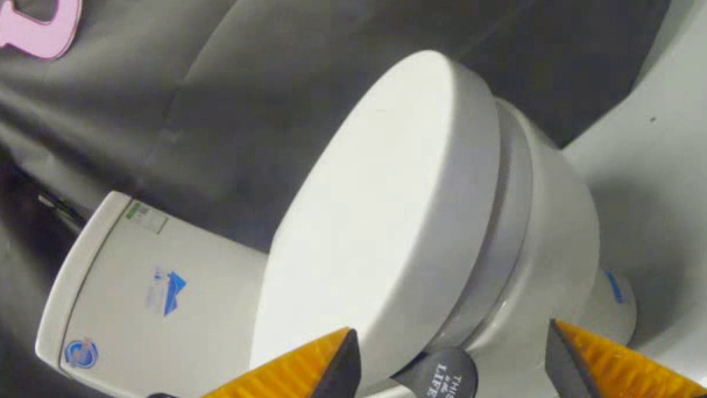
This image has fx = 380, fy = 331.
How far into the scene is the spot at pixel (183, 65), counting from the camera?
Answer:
63.6 cm
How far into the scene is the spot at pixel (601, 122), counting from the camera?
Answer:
59.0 cm
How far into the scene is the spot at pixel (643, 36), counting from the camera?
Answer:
50.3 cm
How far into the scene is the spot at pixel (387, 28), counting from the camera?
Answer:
56.9 cm
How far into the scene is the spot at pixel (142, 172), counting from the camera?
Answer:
82.1 cm
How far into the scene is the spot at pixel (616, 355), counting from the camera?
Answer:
9.4 cm
